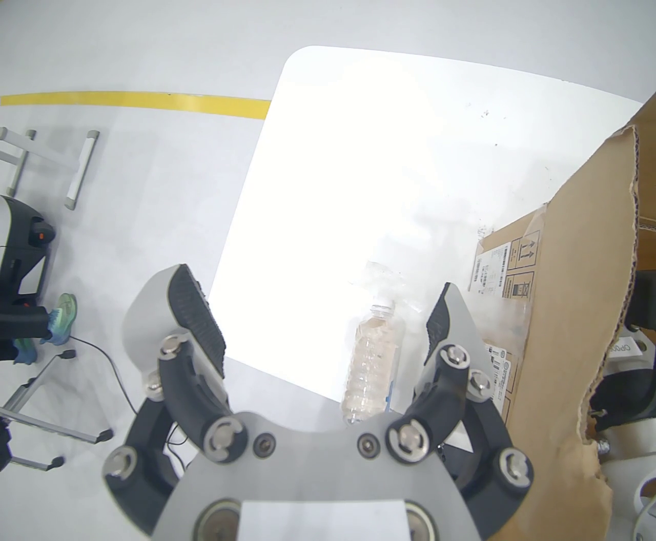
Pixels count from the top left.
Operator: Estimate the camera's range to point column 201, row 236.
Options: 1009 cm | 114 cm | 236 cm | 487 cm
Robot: 114 cm
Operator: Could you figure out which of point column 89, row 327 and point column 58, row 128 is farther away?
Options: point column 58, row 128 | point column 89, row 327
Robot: point column 58, row 128
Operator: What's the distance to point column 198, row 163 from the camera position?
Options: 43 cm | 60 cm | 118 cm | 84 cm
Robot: 118 cm
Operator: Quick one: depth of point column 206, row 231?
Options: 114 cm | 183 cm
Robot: 114 cm
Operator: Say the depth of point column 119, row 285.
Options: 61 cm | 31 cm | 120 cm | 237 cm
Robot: 120 cm
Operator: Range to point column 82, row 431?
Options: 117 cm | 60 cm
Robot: 117 cm
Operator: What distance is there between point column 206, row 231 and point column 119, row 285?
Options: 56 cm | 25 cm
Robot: 56 cm
